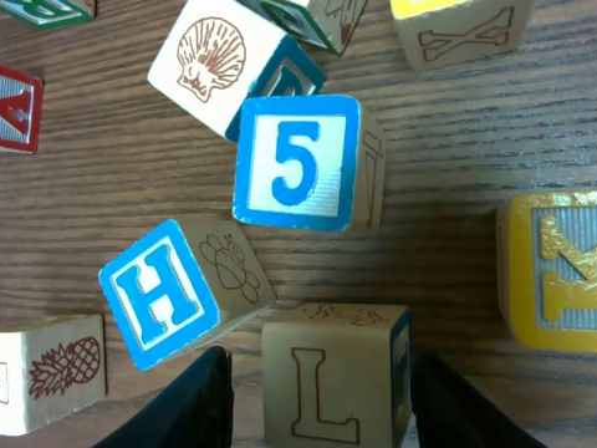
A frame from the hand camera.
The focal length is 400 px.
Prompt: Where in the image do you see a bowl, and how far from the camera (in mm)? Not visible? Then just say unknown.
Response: unknown

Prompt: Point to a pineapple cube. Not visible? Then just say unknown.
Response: (24,365)

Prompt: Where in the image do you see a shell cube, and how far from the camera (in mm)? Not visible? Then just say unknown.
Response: (214,62), 100 mm

